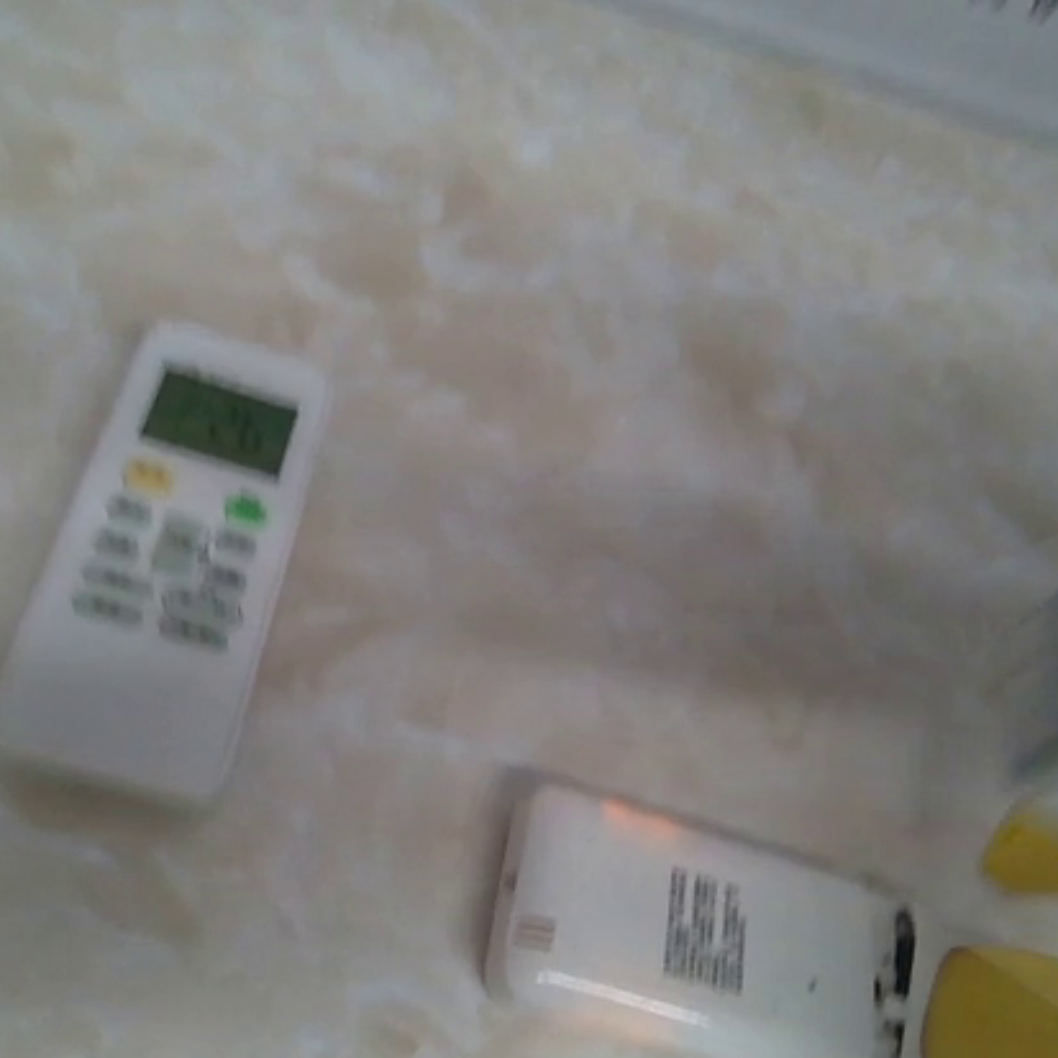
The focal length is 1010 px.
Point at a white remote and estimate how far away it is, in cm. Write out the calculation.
Position in the image: (124, 685)
Endpoints: (62, 528), (274, 595)
Size in the image = sqrt((274 - 62)**2 + (595 - 528)**2) = 222 px
Actual size ~ 5.3 cm
Distance from the camera = focal length * actual size / size in the image = 1010 * 5.3 / 222 = 24.1 cm
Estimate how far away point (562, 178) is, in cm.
38.7
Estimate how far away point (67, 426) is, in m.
0.275
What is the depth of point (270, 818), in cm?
24.1
